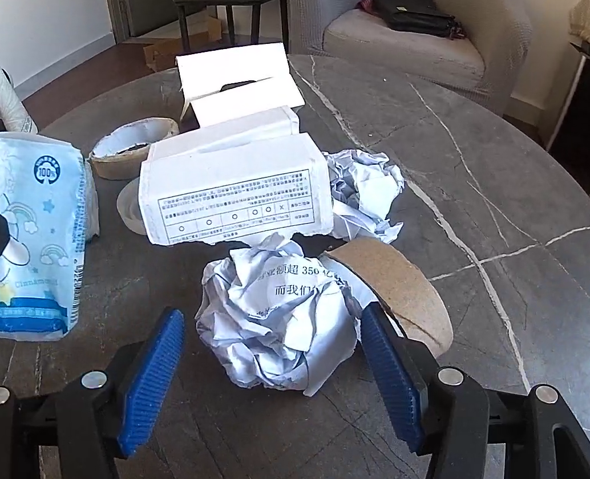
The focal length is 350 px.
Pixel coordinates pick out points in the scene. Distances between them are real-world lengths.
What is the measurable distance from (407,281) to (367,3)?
1312 mm

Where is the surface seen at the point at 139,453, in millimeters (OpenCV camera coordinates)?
(-55, 80, 103)

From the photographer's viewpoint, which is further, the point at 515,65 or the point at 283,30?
the point at 283,30

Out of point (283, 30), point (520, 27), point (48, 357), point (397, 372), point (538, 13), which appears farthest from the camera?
point (283, 30)

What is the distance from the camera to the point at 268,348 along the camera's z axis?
0.107 metres

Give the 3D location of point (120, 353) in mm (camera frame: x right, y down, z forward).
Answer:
(-49, 34, 87)

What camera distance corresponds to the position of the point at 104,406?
6.8 cm

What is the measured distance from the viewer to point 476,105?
283mm

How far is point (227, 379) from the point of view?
4.96 inches

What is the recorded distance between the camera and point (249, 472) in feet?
0.338

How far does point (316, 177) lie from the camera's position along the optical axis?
13.5 cm

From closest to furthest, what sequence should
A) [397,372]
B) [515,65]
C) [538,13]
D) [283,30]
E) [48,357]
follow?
1. [397,372]
2. [48,357]
3. [515,65]
4. [538,13]
5. [283,30]

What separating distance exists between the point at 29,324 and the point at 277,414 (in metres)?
0.096

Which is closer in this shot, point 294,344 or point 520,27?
point 294,344

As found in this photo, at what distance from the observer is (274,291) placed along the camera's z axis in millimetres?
111

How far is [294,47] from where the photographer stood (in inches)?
37.83

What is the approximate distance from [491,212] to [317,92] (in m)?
0.169

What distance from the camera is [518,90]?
4.111ft

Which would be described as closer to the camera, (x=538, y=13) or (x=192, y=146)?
(x=192, y=146)

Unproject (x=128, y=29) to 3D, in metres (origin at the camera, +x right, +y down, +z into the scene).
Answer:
(-1.133, -1.442, 1.896)

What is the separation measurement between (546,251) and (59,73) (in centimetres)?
235.6

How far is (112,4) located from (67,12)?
0.360 metres

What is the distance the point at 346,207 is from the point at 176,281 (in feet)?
0.274
